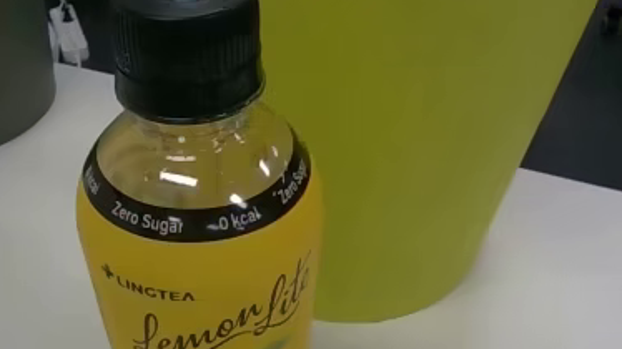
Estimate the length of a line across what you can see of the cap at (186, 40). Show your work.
Real span ≈ 2.8 cm
Edge pixels: (115, 44), (258, 37)
Apparent span = √((258 − 115)² + (44 − 37)²) = 143 px
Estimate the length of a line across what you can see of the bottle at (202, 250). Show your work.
Real span ≈ 5.6 cm
Edge pixels: (82, 241), (316, 259)
Apparent span = √((316 − 82)² + (259 − 241)²) = 235 px
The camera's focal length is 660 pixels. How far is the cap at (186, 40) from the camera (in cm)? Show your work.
Distance from the camera = focal length × real span / apparent span = 660 × 2.8 / 143 = 12.9 cm
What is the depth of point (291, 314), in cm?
16.5
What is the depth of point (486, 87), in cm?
22.6
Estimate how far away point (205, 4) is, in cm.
12.0
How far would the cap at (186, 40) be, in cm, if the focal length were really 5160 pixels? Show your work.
Distance from the camera = focal length × real span / apparent span = 5160 × 2.8 / 143 = 101.0 cm
